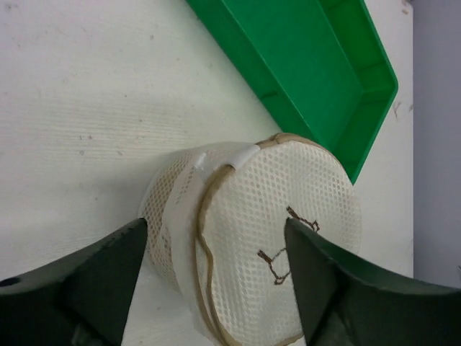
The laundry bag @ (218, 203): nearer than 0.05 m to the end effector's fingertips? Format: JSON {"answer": true}
